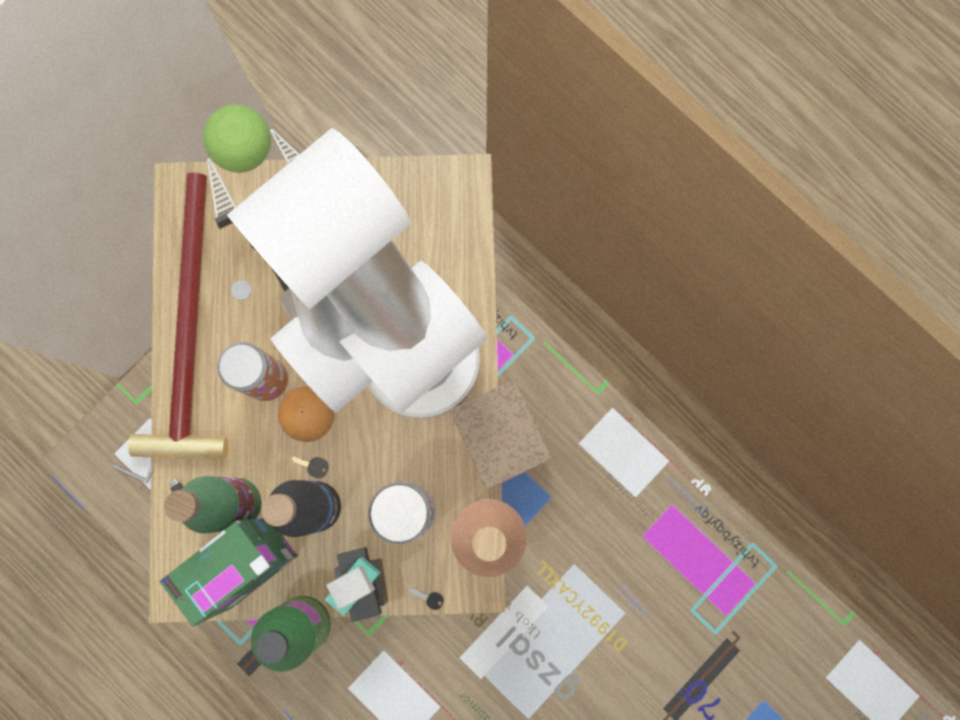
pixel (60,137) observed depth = 52.4 inches.
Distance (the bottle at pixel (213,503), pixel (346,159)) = 16.1 inches.
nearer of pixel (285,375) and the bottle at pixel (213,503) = The bottle at pixel (213,503).
